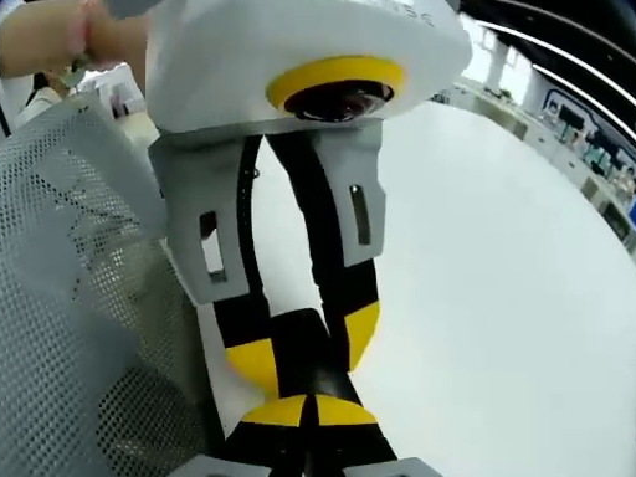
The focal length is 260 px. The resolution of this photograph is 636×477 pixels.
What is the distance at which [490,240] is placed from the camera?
0.261m

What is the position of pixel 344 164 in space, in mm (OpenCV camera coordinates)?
(11, -32, 108)

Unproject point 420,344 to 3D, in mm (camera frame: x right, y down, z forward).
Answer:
(74, 74, 165)

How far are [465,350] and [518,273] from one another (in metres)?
0.140

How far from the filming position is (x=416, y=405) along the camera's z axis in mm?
133

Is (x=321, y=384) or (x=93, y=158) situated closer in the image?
(x=321, y=384)

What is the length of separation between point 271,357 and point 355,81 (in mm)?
115

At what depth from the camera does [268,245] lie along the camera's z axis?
0.218m

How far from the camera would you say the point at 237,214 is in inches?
3.77

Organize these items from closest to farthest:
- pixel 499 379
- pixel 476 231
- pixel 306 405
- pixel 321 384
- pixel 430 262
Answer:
pixel 306 405 < pixel 321 384 < pixel 499 379 < pixel 430 262 < pixel 476 231

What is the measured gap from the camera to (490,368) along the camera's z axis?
0.152 meters

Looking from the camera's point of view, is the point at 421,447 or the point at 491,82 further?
the point at 491,82

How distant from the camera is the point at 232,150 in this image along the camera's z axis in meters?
0.085

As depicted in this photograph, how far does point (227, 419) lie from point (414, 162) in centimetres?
39.5

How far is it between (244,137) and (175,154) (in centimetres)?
2.5

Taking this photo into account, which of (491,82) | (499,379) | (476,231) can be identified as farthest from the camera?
(491,82)

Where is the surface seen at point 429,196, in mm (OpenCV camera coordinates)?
(139, -54, 305)

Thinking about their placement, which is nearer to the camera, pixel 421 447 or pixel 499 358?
pixel 421 447

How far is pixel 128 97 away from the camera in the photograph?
2.710 meters

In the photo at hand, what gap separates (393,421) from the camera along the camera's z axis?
0.125 meters

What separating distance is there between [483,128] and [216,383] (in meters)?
0.987

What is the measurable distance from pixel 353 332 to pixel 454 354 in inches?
3.69

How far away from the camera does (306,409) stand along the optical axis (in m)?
0.095
